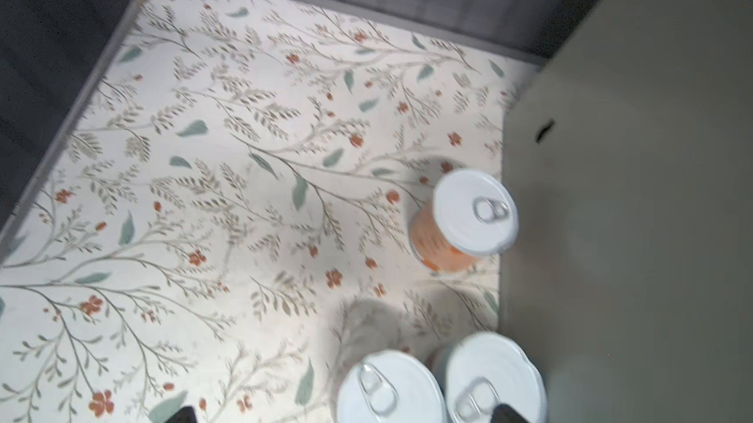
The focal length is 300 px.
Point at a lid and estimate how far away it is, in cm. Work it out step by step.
Pixel: (477, 220)
Opposite edges: (453, 172), (496, 252)
Size in pixels = √((496 - 453)² + (252 - 172)²) = 91 px
Real size ≈ 7.4 cm
Distance = focal length · real size / size in pixels = 300 · 7.4 / 91 = 24.4 cm
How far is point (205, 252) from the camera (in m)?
0.278
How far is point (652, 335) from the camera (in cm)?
16.0
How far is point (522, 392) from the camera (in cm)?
21.4
